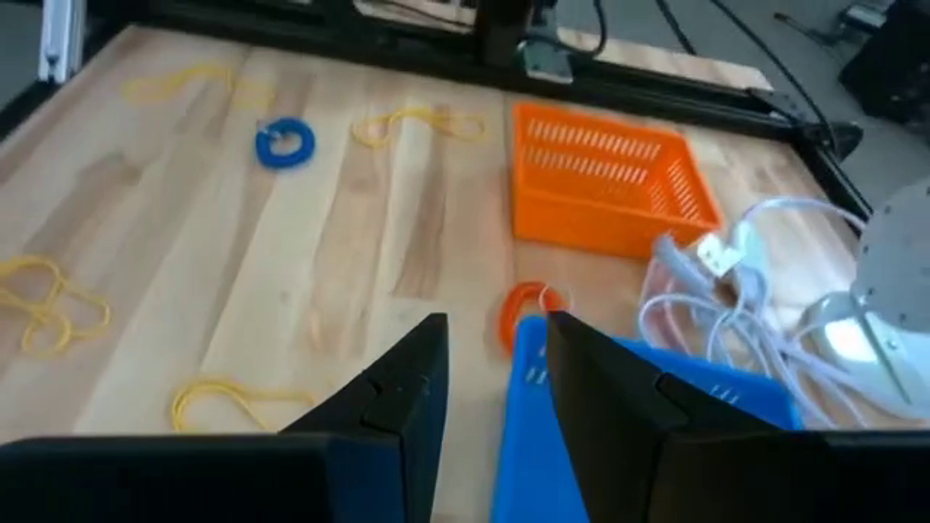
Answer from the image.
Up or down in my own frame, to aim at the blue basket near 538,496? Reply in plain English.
As shown by the wrist cam, the gripper reaches the blue basket near 538,496 in aim by moving down.
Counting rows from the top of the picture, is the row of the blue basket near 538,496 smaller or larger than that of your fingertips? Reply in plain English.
The row number is larger for the blue basket near 538,496.
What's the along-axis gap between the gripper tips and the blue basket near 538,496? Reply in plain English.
For the fingertips to be even with the blue basket near 538,496, the arm must advance 3.6 inches.
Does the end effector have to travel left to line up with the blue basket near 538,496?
nope
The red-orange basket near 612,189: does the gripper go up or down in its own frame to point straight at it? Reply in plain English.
In the end effector's frame, the vertical direction toward the red-orange basket near 612,189 is down.
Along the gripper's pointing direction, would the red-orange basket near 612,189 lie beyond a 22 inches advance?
nope
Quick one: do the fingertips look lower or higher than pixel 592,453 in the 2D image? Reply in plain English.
The fingertips are higher in the 2D image.
